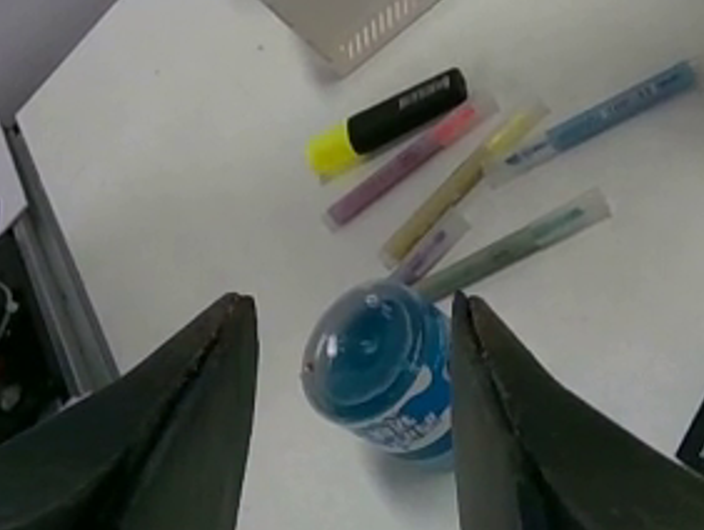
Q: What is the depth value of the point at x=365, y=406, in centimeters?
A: 40.1
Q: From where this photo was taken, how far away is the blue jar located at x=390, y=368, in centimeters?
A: 39.8
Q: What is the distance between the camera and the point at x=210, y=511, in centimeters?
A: 11.6
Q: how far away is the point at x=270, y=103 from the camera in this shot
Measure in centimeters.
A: 66.6
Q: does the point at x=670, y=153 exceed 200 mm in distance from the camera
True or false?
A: true
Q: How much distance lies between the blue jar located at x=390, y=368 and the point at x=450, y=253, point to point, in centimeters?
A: 11.9
